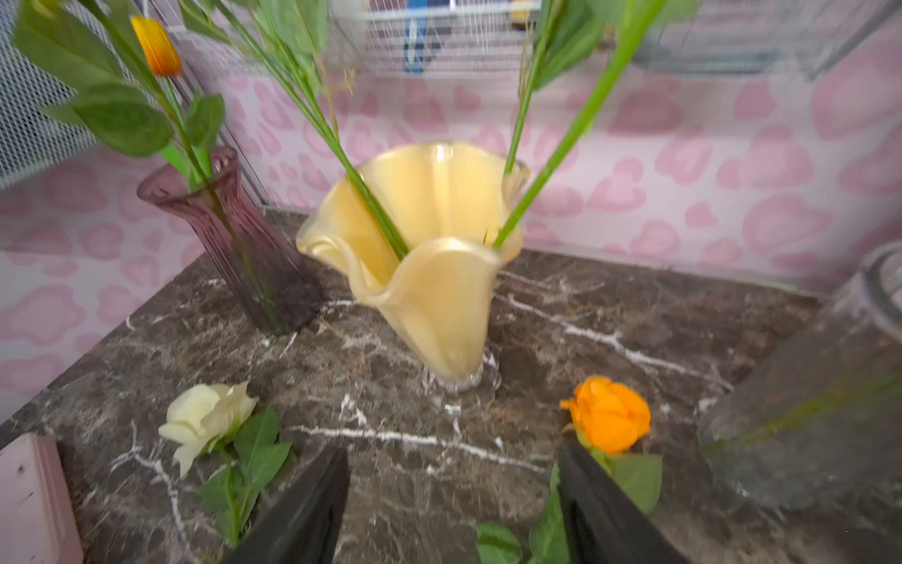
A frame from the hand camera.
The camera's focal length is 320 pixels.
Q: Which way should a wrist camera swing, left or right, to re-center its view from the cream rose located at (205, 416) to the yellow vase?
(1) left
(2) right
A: 2
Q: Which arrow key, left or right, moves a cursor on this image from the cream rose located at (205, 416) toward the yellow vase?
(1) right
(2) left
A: 1
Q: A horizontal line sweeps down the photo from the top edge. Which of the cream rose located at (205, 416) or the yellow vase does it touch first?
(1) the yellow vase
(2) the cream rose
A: 1
